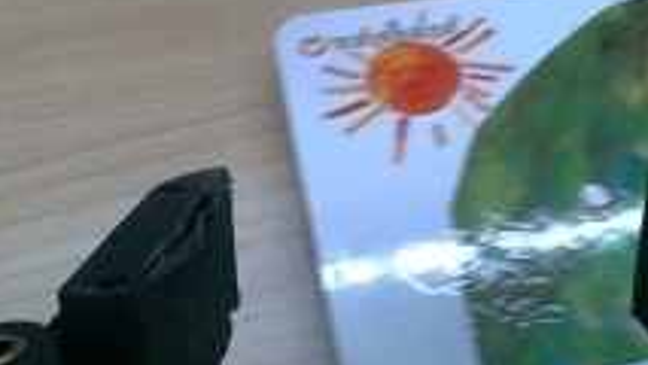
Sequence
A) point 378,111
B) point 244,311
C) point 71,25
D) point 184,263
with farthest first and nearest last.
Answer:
1. point 71,25
2. point 378,111
3. point 244,311
4. point 184,263

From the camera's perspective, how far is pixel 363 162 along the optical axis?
15.4cm

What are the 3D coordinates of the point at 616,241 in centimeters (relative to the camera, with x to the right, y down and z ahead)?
(6.4, 1.3, 14.1)

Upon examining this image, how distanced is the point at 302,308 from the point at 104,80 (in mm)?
81

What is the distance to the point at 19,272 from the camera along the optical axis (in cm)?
14.4

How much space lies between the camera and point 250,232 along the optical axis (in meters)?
0.15

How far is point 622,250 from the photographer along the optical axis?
0.459ft

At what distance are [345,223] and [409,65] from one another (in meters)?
0.05

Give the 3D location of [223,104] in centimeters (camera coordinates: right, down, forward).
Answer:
(-2.5, -1.9, 16.8)

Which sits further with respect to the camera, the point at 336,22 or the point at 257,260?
the point at 336,22

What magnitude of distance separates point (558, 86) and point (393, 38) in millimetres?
45

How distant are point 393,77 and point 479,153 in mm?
31

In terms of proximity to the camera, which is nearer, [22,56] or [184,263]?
[184,263]

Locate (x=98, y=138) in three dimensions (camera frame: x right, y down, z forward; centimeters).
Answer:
(-5.4, -1.1, 16.3)

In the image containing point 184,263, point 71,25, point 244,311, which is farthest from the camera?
point 71,25

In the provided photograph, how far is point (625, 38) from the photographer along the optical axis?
6.80 inches

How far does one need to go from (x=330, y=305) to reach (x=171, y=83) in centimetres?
7.6

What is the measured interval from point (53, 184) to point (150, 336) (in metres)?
0.10

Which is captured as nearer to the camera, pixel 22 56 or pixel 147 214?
pixel 147 214

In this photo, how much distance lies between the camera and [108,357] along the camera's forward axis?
0.223 ft

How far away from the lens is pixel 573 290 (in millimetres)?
135

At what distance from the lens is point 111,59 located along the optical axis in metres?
0.18

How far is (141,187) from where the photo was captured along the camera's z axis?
0.509 ft
